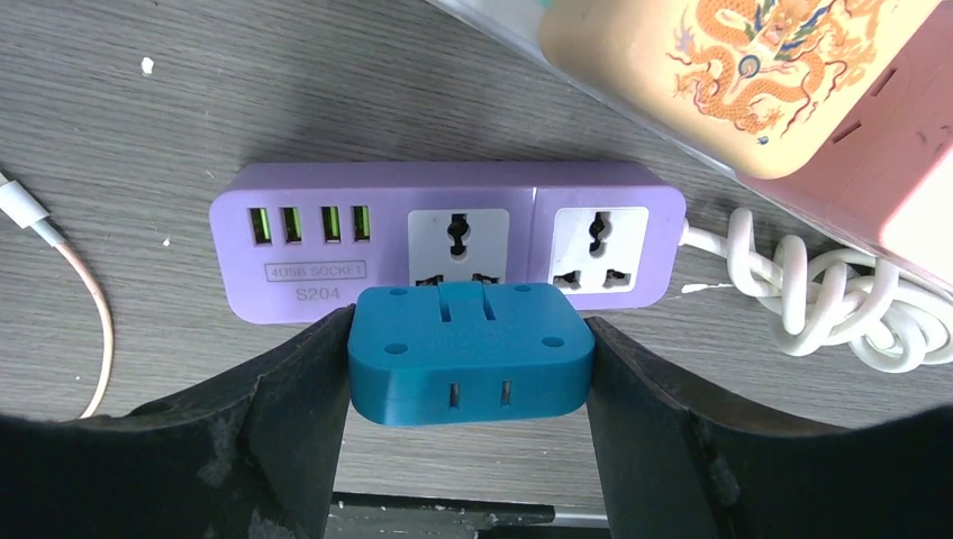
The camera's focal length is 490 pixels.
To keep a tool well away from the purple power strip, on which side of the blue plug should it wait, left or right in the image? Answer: Right.
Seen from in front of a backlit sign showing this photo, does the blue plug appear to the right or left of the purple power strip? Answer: Right.
